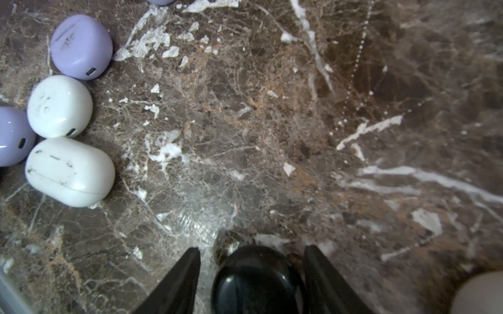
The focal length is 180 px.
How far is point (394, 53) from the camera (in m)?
0.10
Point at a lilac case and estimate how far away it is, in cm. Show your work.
Location: (81, 41)
Edge pixels: (72, 76), (91, 17)
Size in pixels = √((91 − 72)² + (76 − 17)²) = 62 px
Real size ≈ 4.6 cm
Depth = focal length × real size ÷ size in pixels = 180 × 4.6 ÷ 62 = 13.4 cm
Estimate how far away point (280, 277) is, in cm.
8.5
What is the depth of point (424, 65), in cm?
9.9
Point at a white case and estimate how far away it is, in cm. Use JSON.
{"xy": [70, 170], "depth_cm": 11.5}
